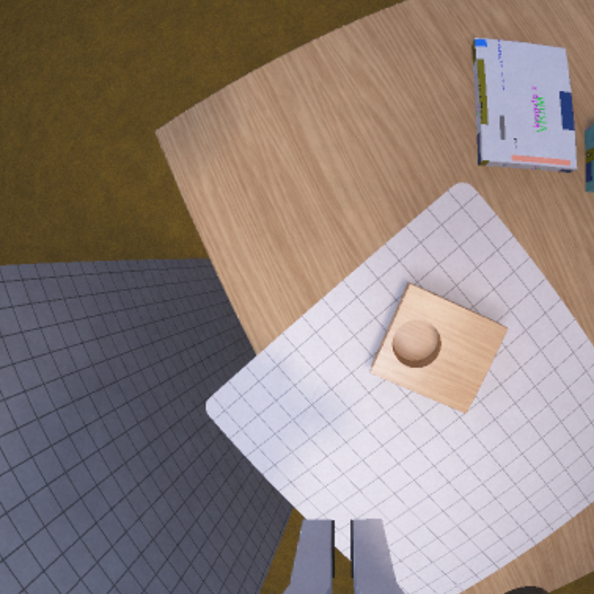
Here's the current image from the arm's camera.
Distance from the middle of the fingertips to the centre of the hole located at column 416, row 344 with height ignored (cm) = 4.1
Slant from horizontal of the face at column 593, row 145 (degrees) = 90
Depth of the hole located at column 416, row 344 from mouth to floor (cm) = 2.9
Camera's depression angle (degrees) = 77
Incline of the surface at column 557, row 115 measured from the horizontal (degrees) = 0
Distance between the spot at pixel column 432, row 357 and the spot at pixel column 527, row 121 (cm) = 24.4
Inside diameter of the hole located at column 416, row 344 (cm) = 4.4
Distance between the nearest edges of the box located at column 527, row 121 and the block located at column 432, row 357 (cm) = 13.3
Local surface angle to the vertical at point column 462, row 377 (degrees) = 90
